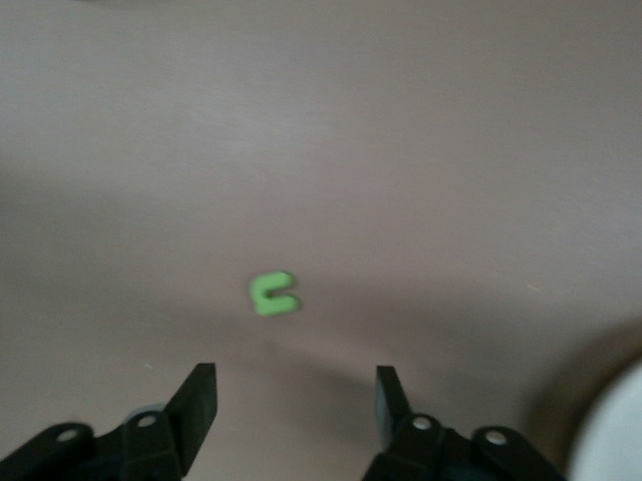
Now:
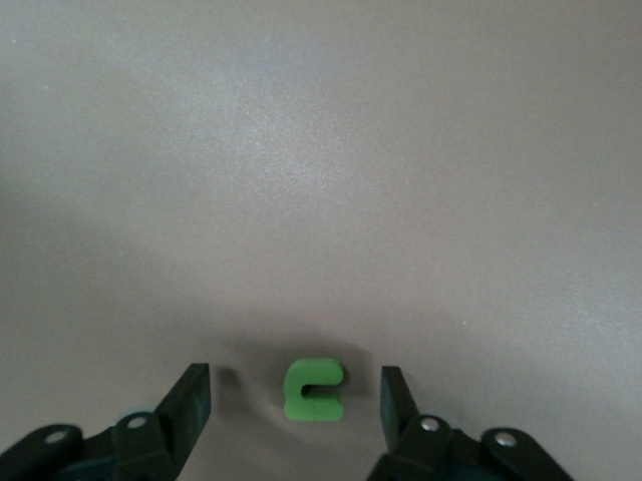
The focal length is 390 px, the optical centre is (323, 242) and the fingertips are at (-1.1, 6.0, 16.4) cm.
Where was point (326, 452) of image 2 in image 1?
[293, 334]
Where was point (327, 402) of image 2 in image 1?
[285, 300]
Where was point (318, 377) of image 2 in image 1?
[273, 283]
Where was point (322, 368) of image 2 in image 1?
[276, 277]
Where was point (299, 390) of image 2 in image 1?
[261, 293]
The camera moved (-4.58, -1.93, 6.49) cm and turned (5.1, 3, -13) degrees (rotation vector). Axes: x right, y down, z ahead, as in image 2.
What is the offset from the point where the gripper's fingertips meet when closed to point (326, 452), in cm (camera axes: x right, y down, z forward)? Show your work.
Same point in image 1: (293, 334)
Lens distortion: small
Without the rotation = (293, 334) rotated by (-5.1, -3, 13) degrees = (247, 360)
Parallax in y = 360 - 452 = -92 px
Pixels from centre = 360 - 242 = 118 px
Depth = (focal length * move down - pixels from centre * move ahead) / parallax = (390 * (-1.93) - 118 * 6.49) / (-92) = (-752.7 - 765.82) / (-92) = -1518.52 / (-92) = 16.5 cm
Right of the camera = (x - centre x) * depth / focal length = (326 - 323) * 16.5 / 390 = 0.1 cm
Down from the camera = (y - centre y) * depth / focal length = (452 - 242) * 16.5 / 390 = 8.9 cm
From the fingertips = (right, down, depth) - fingertips = (0.1, 8.9, 16.5) - (-1.1, 6.0, 16.4) = (1.2, 2.9, 0.1) cm
Between the fingers? no
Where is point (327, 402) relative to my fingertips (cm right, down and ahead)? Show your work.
Same point in image 1: (285, 300)
Lens distortion: small
Without the rotation = (285, 300) rotated by (-5.1, -3, 13) degrees = (247, 324)
Parallax in x = 247 - 327 = -80 px
Pixels from centre = 247 - 323 = -76 px
Depth = (focal length * move right - pixels from centre * move ahead) / parallax = (390 * (-4.58) - (-76) * 6.49) / (-80) = (-1786.2 - (-493.24)) / (-80) = -1292.96 / (-80) = 16.2 cm
Right of the camera = (x - centre x) * depth / focal length = (327 - 323) * 16.2 / 390 = 0.2 cm
Down from the camera = (y - centre y) * depth / focal length = (402 - 242) * 16.2 / 390 = 6.6 cm
From the fingertips = (right, down, depth) - fingertips = (0.2, 6.6, 16.2) - (-1.1, 6.0, 16.4) = (1.3, 0.6, -0.2) cm
Between the fingers? yes
